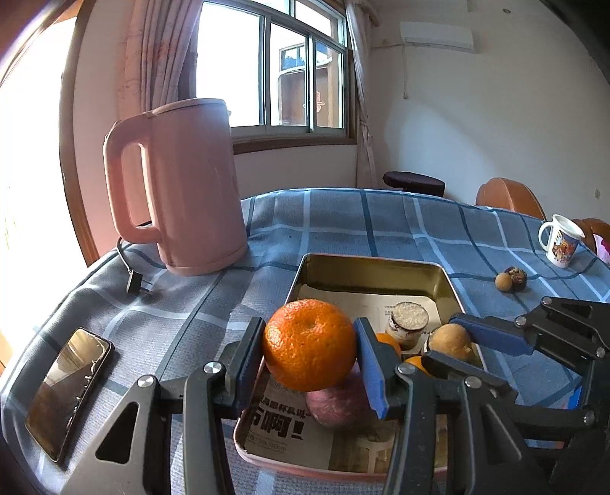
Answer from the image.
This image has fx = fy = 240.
(1) With only rightward moves allowed in the camera's view, which of the large orange at pixel (308, 337) or the pink kettle should be moved to close the gap between them? Format: JSON
Solution: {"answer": "the pink kettle"}
(2) If a box is put right beside the pink kettle on its left-hand side in the picture, is it horizontally closer to the large orange at pixel (308, 337) than the pink kettle is? Format: JSON
Solution: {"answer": "no"}
(3) If you rotated this photo by 180 degrees, would the pink kettle be the higher of the two, compared with the large orange at pixel (308, 337)? Format: JSON
Solution: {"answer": "no"}
(4) Were the photo printed and hung upside down on a wall, which of the large orange at pixel (308, 337) or the pink kettle would be seen nearer the ceiling? Format: JSON
Solution: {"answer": "the large orange"}
(5) If the large orange at pixel (308, 337) were moved to exactly where the pink kettle is, would it look smaller in the photo? Format: JSON
Solution: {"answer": "yes"}
